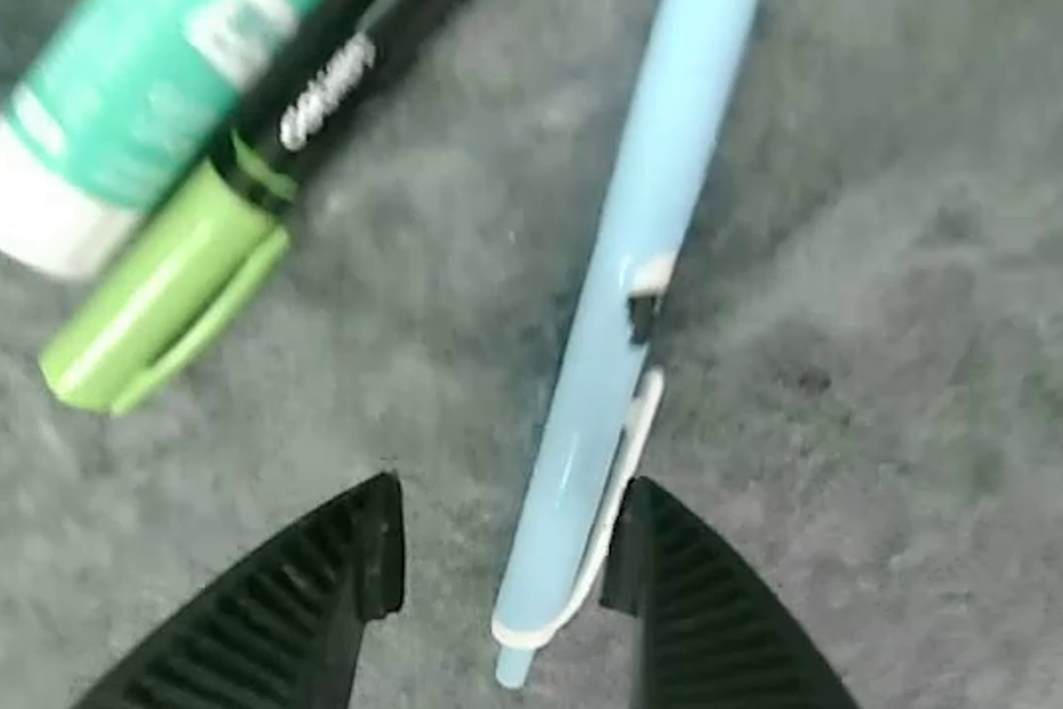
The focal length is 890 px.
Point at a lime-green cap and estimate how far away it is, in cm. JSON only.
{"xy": [206, 255], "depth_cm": 11.4}
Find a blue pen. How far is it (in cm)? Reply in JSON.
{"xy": [608, 393], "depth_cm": 12.3}
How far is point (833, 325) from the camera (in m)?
0.127
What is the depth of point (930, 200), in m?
0.120
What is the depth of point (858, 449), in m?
0.135
